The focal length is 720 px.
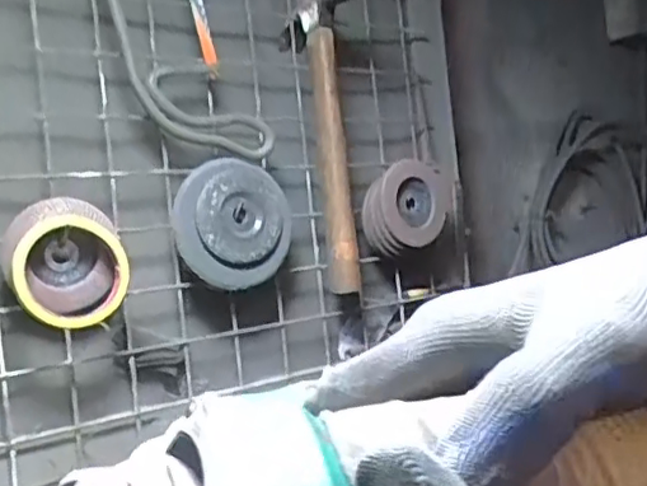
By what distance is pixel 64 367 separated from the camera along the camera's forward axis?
621 mm

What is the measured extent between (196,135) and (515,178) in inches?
21.18

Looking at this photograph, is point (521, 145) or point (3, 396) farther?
point (521, 145)

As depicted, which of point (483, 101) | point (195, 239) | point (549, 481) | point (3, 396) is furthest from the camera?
point (483, 101)

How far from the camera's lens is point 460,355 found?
0.814ft

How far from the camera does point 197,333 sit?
2.336 feet

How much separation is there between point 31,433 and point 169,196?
239 millimetres

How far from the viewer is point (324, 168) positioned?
73.9 centimetres

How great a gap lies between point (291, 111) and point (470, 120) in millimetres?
304

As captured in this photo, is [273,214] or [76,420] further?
[273,214]

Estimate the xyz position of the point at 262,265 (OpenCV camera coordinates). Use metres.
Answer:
(-0.058, 0.021, 0.685)

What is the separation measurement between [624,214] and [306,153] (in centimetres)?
70.0

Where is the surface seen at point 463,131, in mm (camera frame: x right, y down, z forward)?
(184, -146, 944)

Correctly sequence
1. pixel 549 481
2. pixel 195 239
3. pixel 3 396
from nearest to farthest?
pixel 549 481, pixel 3 396, pixel 195 239

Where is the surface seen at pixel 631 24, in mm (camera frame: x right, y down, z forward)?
(465, -329, 1081)

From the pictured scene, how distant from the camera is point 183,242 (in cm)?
66.5

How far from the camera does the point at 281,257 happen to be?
0.700m

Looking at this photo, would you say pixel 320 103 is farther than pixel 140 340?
Yes

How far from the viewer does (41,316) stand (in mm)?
576

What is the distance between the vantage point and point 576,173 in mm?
1105

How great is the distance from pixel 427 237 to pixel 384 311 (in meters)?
0.099

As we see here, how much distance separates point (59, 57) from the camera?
625 mm

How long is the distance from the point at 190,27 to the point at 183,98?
0.220 feet
